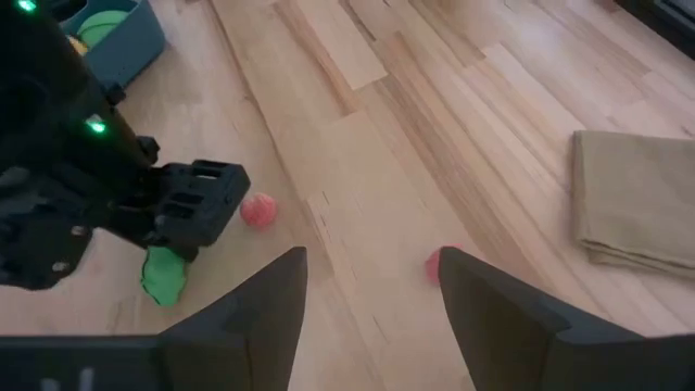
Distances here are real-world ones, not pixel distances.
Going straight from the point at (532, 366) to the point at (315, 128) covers 30.3 centimeters.
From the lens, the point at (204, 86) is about 38.6 centimeters away.
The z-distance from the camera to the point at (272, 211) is 30.2 centimeters.
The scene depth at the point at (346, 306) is 26.9 centimeters.
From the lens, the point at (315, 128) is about 34.4 centimeters away.
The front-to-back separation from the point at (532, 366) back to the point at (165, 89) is 32.8 centimeters.
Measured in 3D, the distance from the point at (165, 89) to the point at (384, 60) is 24.4 centimeters.
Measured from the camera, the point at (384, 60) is 37.0 centimeters away.
